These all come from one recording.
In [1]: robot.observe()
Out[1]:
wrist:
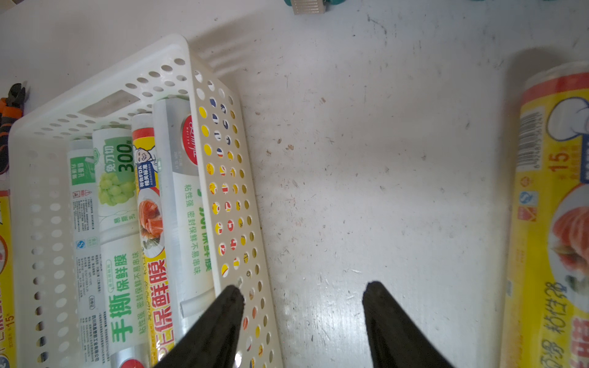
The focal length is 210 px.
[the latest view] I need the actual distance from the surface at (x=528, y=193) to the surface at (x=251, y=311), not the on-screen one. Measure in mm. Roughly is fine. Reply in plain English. A string stretched from the surface at (x=528, y=193) to the surface at (x=251, y=311) would measure 217 millimetres.
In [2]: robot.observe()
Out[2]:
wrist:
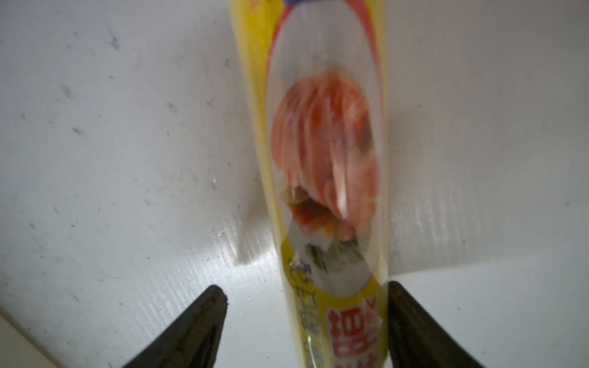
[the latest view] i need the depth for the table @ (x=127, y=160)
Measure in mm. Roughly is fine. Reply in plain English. The z-distance from the camera to the table @ (x=127, y=160) is 92 millimetres.
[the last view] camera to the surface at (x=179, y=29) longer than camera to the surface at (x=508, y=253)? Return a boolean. false
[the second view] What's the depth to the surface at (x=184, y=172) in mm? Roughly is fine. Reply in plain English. The scene depth at the surface at (x=184, y=172) is 93 millimetres.
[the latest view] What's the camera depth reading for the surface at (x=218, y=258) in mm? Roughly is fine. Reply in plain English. The surface at (x=218, y=258) sits 108 millimetres from the camera.
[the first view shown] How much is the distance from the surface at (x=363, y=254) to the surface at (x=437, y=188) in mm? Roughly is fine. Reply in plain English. The segment joining the surface at (x=363, y=254) and the surface at (x=437, y=188) has a length of 82 millimetres.
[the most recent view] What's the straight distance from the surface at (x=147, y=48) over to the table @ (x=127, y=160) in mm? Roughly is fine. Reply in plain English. The surface at (x=147, y=48) and the table @ (x=127, y=160) sit about 45 millimetres from each other.
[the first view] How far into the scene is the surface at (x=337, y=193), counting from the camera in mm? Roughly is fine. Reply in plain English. The estimated depth of the surface at (x=337, y=193) from the camera is 199 millimetres.
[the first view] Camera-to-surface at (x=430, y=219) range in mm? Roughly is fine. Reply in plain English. The surface at (x=430, y=219) appears at a camera distance of 176 millimetres.
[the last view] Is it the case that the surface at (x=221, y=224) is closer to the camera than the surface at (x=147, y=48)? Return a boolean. false
